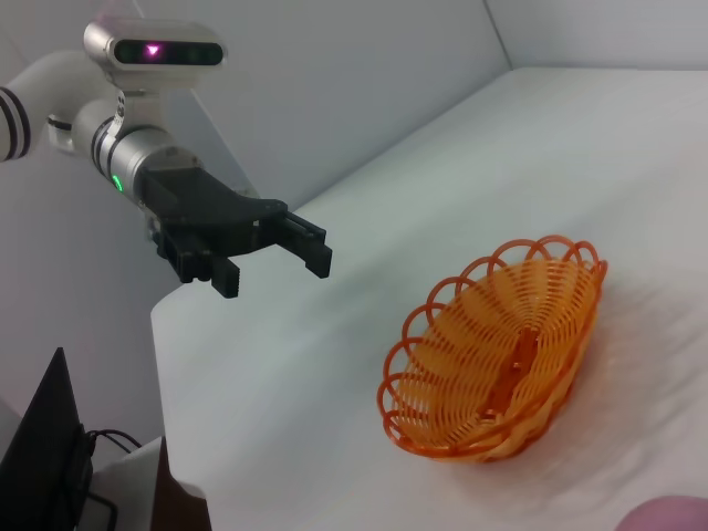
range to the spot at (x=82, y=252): 118.4 centimeters.
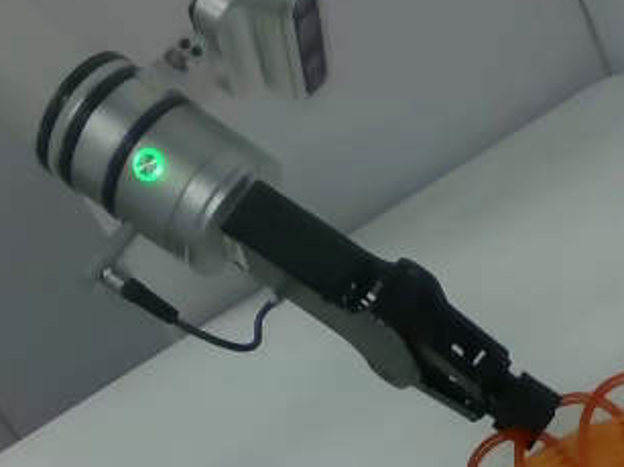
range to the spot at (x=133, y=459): 77.3 centimeters.
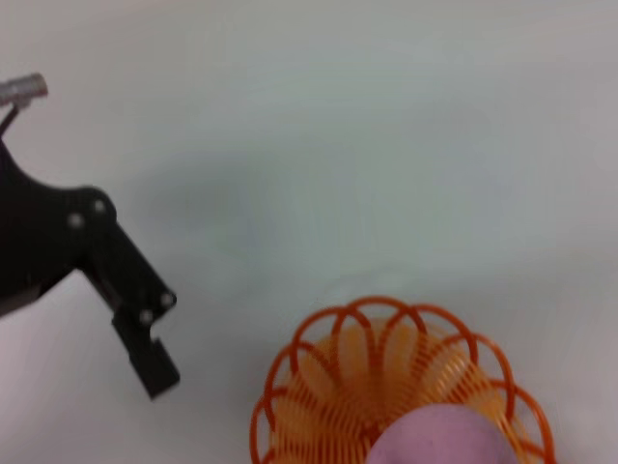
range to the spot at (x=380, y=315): 31.8 centimeters.
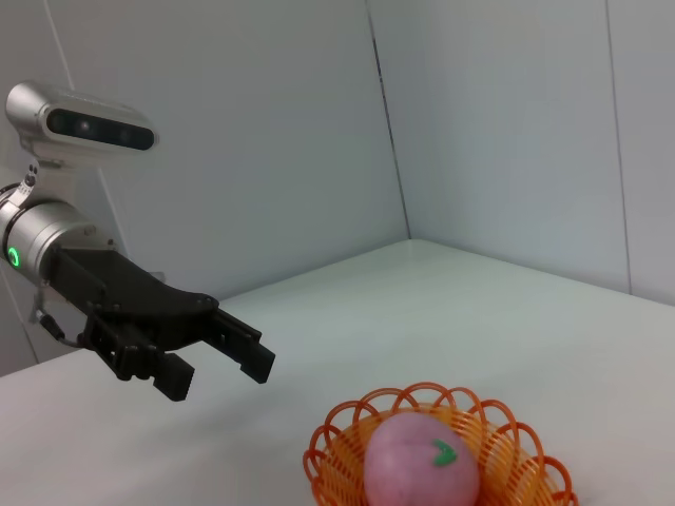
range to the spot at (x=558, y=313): 62.0 centimeters.
